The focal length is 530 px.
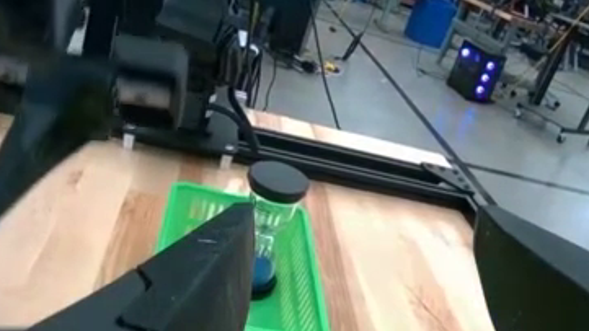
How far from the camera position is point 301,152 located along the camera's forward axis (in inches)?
26.32

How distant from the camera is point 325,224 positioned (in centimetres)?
55.5

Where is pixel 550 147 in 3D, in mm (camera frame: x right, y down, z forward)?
(2032, -143, 4109)

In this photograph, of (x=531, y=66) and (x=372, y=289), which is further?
(x=531, y=66)

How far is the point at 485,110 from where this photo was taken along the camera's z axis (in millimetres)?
4521

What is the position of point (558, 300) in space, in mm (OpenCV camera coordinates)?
(38, 19, 75)

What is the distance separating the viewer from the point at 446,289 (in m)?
0.517

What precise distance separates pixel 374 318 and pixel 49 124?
309mm

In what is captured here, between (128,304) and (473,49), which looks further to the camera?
(473,49)

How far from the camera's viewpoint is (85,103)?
0.246 m

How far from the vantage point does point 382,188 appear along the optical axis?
65.7 centimetres

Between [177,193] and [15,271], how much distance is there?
0.401ft

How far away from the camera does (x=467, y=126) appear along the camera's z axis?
394.7 centimetres

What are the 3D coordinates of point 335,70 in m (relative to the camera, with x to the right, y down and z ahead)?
(0.324, -0.745, 4.124)

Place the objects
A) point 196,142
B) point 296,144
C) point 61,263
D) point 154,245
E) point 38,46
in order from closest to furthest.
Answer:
point 38,46 → point 61,263 → point 154,245 → point 196,142 → point 296,144

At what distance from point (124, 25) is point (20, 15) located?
82.8 cm

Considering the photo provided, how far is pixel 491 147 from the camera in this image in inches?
145.11

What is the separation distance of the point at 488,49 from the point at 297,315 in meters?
4.572

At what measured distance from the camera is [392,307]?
18.40 inches

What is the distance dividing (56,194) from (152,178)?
9.4 cm

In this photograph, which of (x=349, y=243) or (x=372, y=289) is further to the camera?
(x=349, y=243)

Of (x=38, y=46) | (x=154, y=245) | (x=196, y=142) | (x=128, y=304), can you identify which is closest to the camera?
(x=128, y=304)

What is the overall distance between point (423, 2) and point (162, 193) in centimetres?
519.4
